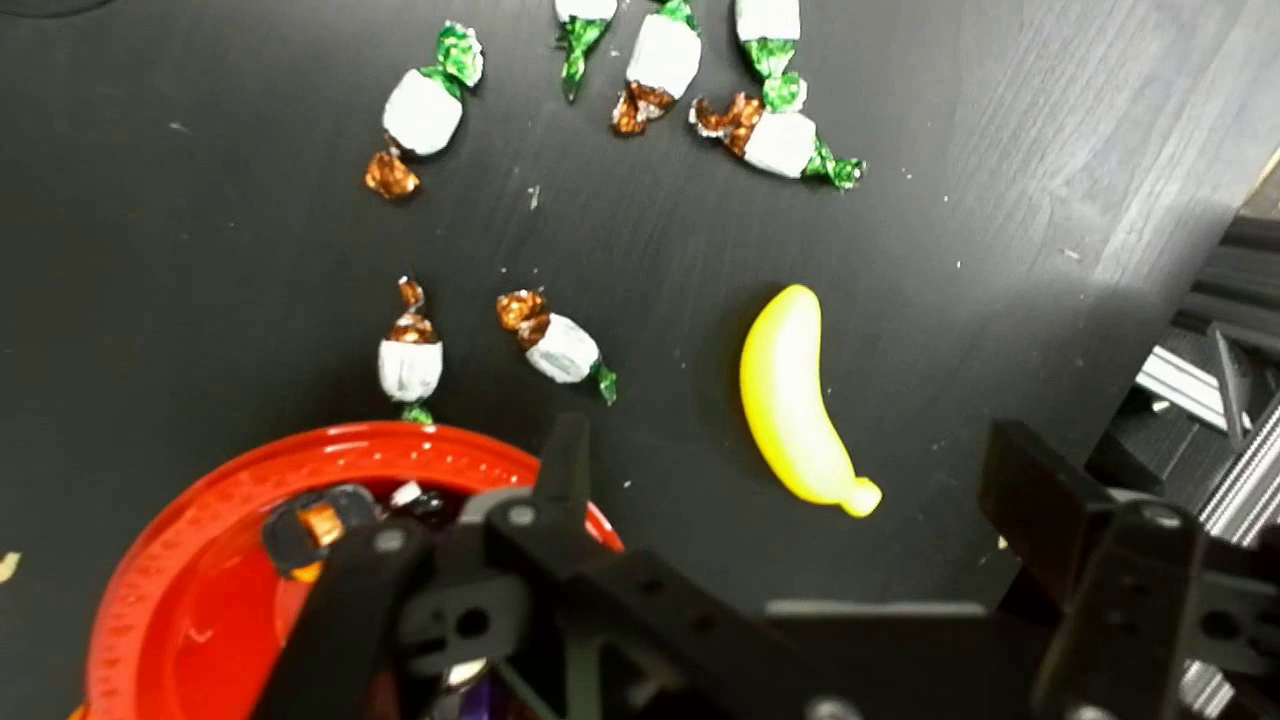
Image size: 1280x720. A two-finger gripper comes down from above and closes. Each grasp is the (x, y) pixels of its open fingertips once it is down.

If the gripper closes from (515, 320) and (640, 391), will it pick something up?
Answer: No

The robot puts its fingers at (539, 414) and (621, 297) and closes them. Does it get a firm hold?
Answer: Yes

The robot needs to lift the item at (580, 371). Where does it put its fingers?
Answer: [[509, 376], [580, 287]]

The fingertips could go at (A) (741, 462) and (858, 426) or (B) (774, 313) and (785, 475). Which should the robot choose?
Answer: A

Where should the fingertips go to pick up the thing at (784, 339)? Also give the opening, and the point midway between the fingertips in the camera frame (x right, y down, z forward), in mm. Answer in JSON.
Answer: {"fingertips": [[729, 450], [848, 399]], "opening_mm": 52, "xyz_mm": [57, 25, 293]}

